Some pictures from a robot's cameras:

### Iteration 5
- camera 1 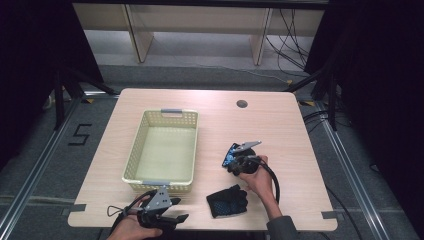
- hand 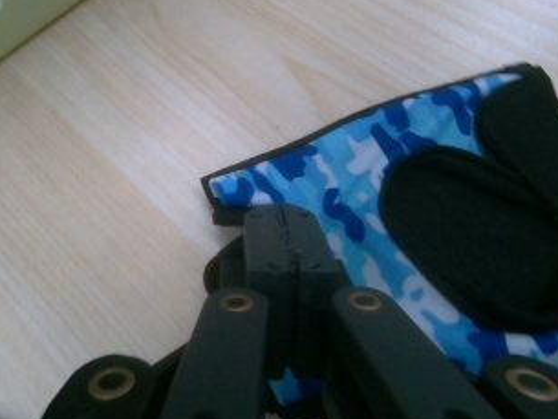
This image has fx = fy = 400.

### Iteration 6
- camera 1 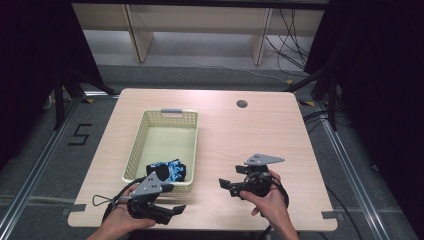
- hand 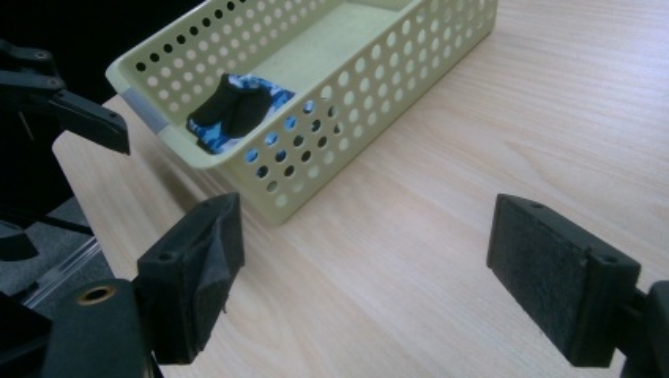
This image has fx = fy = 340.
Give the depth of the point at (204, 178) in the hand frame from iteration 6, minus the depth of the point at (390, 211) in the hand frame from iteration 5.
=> 20.0 cm
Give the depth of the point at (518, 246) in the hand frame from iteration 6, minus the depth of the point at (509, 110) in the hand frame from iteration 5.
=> -2.6 cm
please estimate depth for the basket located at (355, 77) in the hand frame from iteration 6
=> 21.8 cm
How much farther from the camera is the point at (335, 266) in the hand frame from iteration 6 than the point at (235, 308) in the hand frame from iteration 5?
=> 14.9 cm
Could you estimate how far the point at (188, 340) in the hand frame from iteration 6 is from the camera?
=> 6.7 cm
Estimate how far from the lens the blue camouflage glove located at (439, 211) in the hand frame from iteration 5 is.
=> 10.2 cm
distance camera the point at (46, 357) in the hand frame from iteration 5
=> 10.6 cm
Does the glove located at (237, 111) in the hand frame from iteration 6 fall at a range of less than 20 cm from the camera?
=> No
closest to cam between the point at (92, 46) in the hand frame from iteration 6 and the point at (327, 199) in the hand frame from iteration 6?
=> The point at (327, 199) in the hand frame from iteration 6
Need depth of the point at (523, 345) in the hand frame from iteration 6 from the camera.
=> 16.4 cm
